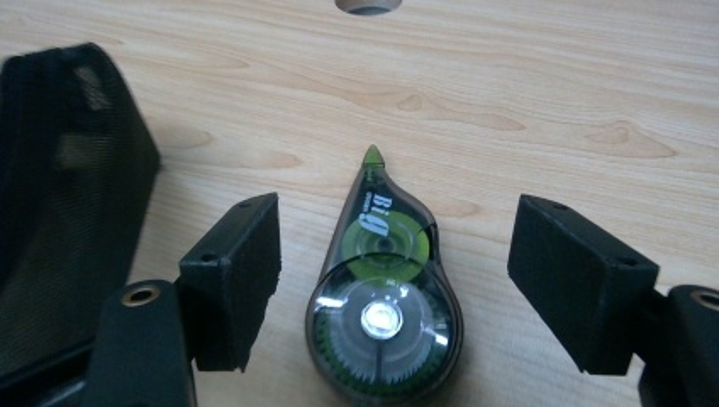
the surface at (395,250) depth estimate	0.13 m.
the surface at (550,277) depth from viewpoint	0.08 m.
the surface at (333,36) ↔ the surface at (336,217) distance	0.14 m.
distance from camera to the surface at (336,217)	0.15 m.
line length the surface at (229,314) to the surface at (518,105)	0.18 m.
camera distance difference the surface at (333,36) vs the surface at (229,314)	0.17 m.
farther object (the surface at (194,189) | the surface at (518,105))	The surface at (518,105).
